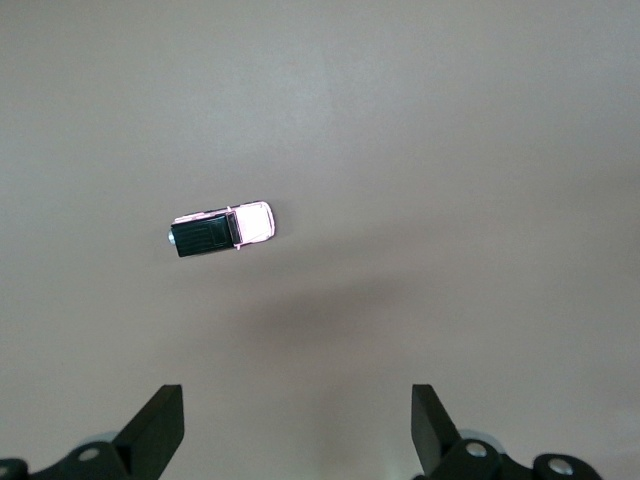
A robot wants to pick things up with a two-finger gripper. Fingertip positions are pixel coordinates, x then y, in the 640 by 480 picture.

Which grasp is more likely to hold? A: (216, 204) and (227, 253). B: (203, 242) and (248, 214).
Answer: A

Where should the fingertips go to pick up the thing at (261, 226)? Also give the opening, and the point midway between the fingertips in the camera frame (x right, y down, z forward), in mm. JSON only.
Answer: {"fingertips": [[219, 202], [232, 254]], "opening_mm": 69, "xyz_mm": [-125, -20, 499]}

